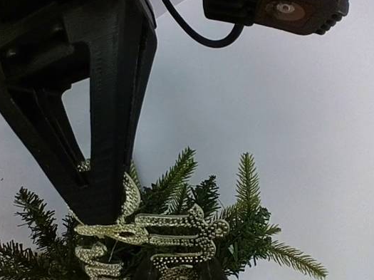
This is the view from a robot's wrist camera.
the flat gold beaded ornament seen at (171, 241) vertical alignment error from the gripper axis, hand camera (centimeters; use signs: + is down) = -2
camera-to-flat gold beaded ornament seen at (171, 241) distance (centimeters) = 9
